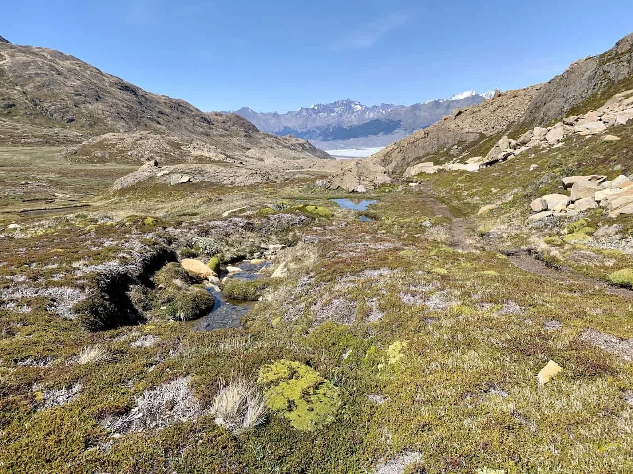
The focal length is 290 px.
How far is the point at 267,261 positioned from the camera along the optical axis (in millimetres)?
30125

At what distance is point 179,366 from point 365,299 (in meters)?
8.27

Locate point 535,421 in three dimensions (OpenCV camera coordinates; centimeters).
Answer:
(490, 414, 655)

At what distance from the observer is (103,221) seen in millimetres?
44625

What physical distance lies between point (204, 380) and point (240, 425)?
215 cm

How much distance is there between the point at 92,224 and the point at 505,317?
4605 cm

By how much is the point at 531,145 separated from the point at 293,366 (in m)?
81.8

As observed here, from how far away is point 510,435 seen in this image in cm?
641

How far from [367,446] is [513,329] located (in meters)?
6.59

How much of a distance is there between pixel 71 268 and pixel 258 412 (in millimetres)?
18377

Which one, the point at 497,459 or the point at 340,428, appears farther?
the point at 340,428

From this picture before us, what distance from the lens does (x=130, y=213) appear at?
60594mm

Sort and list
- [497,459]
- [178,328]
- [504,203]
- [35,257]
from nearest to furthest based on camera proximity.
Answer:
[497,459] < [178,328] < [35,257] < [504,203]

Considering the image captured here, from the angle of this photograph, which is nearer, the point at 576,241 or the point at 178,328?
the point at 178,328

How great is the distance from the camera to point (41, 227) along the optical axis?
46031 millimetres

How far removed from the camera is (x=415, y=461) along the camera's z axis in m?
6.54

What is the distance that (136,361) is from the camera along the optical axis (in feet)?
33.7

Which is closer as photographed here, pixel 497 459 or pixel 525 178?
pixel 497 459

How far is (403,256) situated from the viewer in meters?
21.1

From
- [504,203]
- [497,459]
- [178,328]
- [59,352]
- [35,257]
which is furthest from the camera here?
[504,203]

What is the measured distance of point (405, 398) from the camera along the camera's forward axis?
8.30 m

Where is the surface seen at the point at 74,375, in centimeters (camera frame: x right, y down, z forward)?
(-734, 423, 891)

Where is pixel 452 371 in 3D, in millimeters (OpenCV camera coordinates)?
(4038, 3994, 8695)
